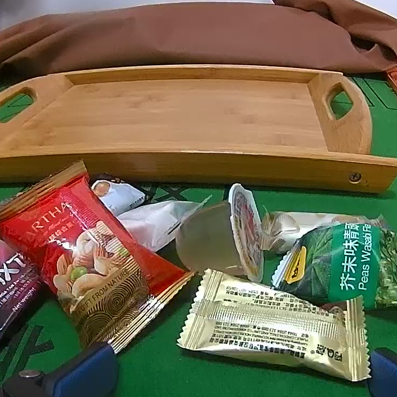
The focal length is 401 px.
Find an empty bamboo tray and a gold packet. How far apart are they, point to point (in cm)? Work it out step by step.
Empty bamboo tray: pixel (174, 123), depth: about 33.7 cm
Gold packet: pixel (277, 326), depth: about 16.1 cm
Offset across the image: about 16.4 cm
Depth offset = 33.7 - 16.1 = 17.6 cm
Total distance = sqrt(offset across the image^2 + depth offset^2) = sqrt(16.4^2 + 17.6^2) = 24.1 cm
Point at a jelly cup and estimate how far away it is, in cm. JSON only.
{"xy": [217, 240], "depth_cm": 18.0}
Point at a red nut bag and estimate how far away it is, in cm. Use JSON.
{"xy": [89, 256], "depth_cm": 15.9}
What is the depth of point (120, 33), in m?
0.524
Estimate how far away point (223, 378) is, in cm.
15.5
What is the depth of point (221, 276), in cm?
17.9
